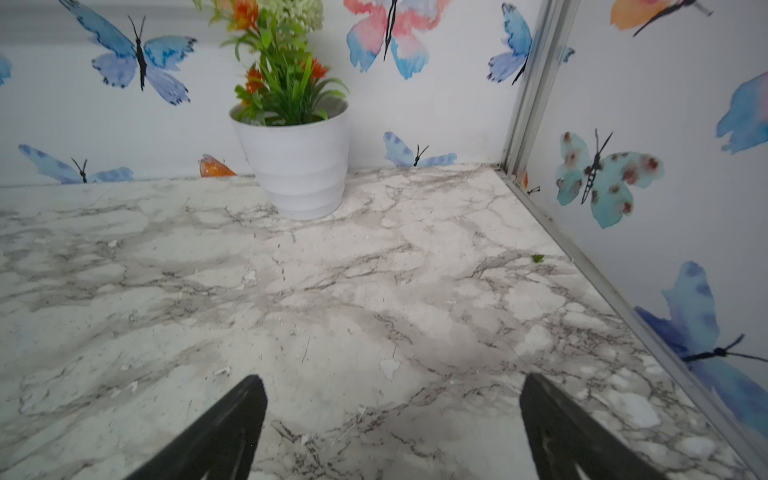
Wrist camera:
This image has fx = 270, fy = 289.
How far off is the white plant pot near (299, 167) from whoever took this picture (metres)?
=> 0.283 m
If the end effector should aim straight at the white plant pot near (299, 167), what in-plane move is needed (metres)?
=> Left by 0.094 m, up by 0.024 m
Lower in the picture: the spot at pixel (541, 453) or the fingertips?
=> The spot at pixel (541, 453)
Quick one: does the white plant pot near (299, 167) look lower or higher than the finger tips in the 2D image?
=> Higher
